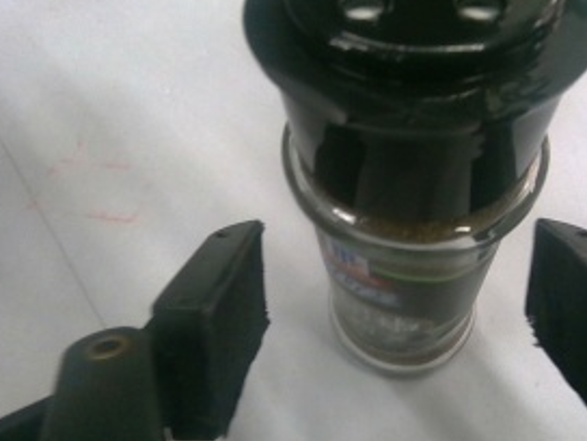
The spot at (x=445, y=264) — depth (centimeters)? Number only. 7
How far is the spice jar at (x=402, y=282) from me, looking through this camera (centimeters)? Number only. 8
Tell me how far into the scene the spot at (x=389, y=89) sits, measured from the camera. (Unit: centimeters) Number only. 5
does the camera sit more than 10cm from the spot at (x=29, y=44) Yes.
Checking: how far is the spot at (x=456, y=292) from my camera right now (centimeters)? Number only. 8
